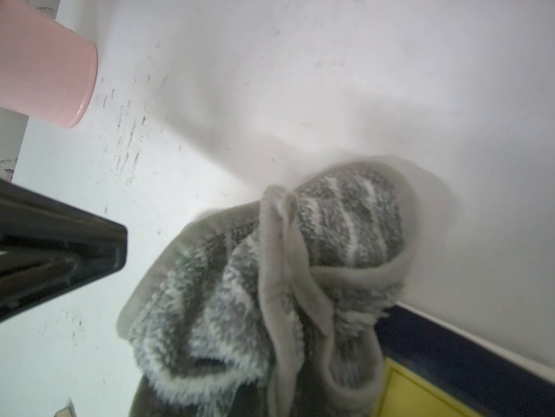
Camera-to-spot at (487, 31) range? 8.1 centimeters
If you measured from the camera, would the spot at (153, 174) or the spot at (258, 23) be closer? the spot at (258, 23)
Tell me the distance between the spot at (412, 75) and the spot at (437, 223). 5.0 centimeters
What's the z-distance of the spot at (437, 223) from the camera? 8.2 centimeters
Pick the farther one: the spot at (104, 179) or the spot at (412, 75). the spot at (104, 179)
How far do you reckon the spot at (372, 67) is from the spot at (104, 179)? 21.4 centimeters
Depth estimate for the spot at (372, 67), please. 9.7 centimeters
Between the spot at (487, 31) and the spot at (153, 174), what's the distance? 17.8 centimeters
